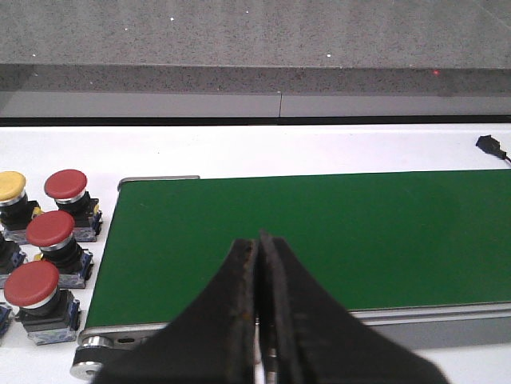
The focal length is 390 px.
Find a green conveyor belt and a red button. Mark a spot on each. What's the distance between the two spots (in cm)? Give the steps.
Green conveyor belt: at (405, 239), depth: about 34.1 cm
Red button: at (65, 184), depth: about 37.1 cm
Gap across the image: about 31.2 cm
Depth gap = 37.1 - 34.1 = 3.0 cm
Distance = sqrt(gap across the image^2 + depth gap^2) = sqrt(31.2^2 + 3.0^2) = 31.3 cm
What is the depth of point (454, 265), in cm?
32.2
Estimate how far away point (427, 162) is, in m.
0.528
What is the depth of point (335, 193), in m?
0.382
